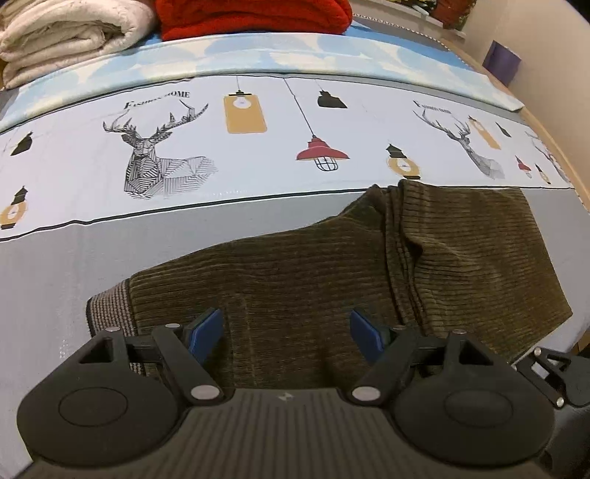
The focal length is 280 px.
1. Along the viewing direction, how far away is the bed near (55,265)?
About 234 millimeters
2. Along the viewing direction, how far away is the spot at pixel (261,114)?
About 420 millimeters
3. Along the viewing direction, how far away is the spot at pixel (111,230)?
About 271 millimeters
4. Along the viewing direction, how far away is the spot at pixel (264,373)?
About 202 millimeters
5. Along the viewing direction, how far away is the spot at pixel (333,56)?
About 599 millimeters
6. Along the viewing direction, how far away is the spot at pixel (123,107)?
About 396 millimeters
